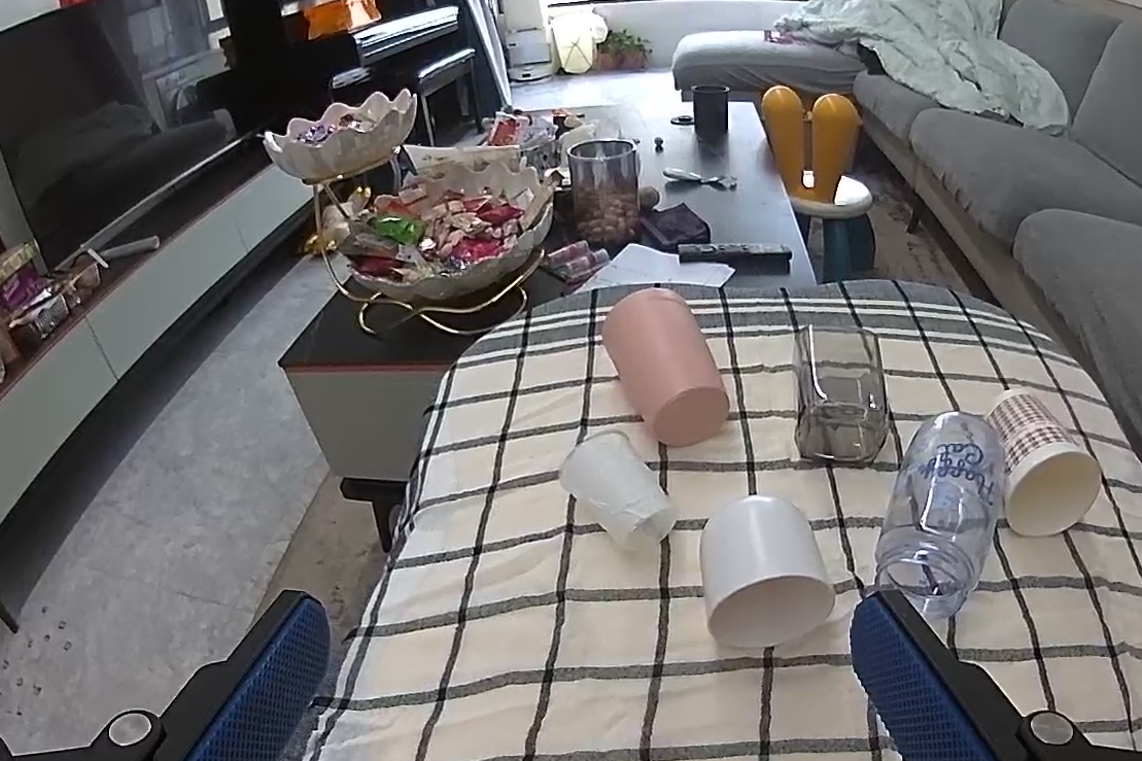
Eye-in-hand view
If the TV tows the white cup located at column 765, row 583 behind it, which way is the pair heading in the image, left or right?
Left
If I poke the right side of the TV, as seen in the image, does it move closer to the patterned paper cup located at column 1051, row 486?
No
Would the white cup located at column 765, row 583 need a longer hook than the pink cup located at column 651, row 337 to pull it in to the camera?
No
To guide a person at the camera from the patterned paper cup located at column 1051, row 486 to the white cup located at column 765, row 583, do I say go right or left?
Left
